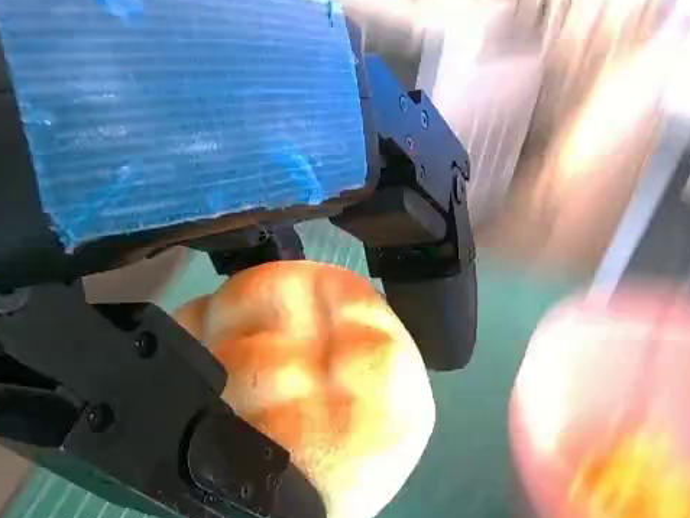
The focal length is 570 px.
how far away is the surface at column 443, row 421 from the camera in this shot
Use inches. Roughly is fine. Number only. 13
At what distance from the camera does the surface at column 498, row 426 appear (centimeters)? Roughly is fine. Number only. 34
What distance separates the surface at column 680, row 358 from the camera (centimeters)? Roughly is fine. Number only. 30
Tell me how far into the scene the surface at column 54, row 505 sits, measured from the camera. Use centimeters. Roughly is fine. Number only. 26
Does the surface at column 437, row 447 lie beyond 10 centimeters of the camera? Yes
